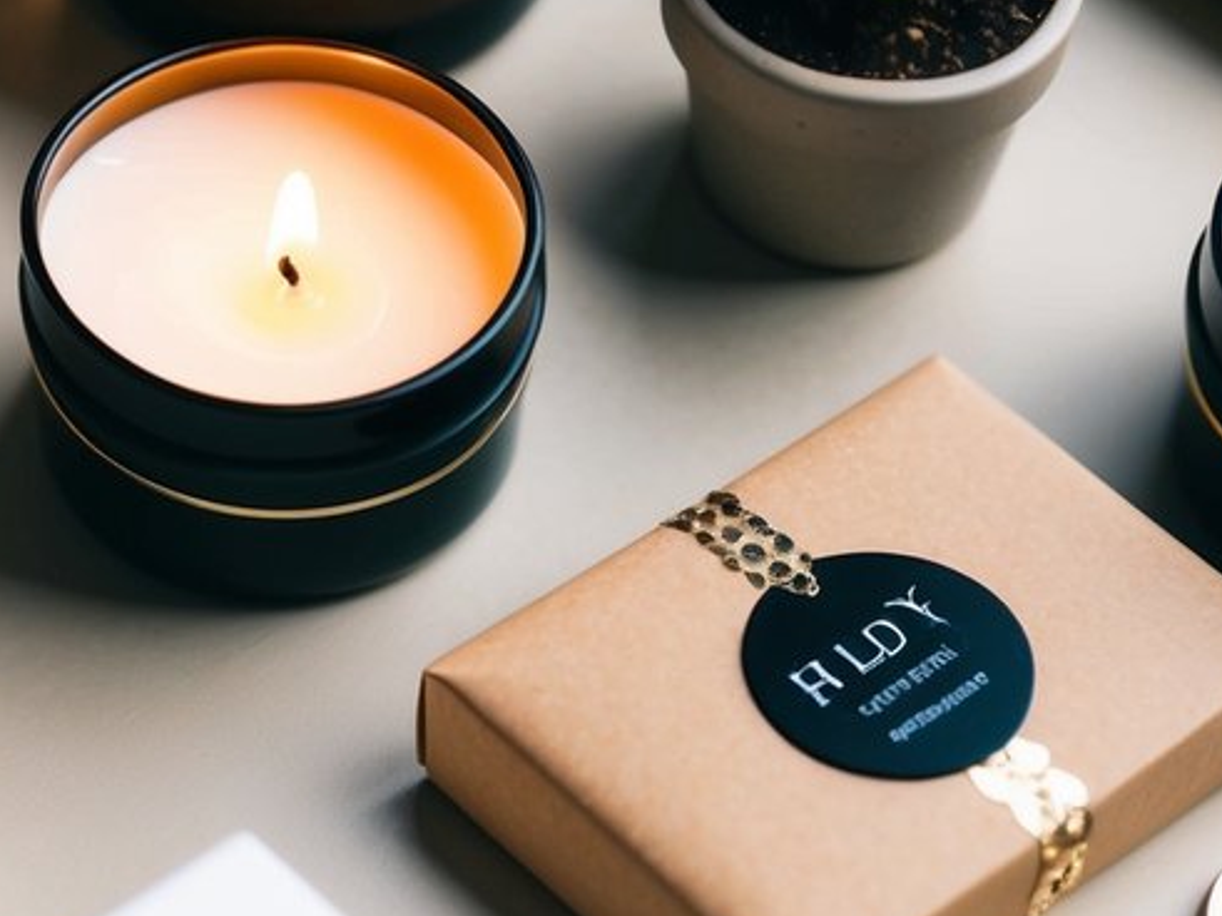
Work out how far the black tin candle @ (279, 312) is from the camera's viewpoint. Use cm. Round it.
87 cm
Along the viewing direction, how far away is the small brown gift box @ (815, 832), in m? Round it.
0.82 m
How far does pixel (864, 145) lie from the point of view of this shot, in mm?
892 mm
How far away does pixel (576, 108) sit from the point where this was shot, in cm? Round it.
94 cm
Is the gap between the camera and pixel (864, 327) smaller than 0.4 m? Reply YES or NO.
NO
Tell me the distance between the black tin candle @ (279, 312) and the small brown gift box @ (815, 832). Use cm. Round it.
11 cm
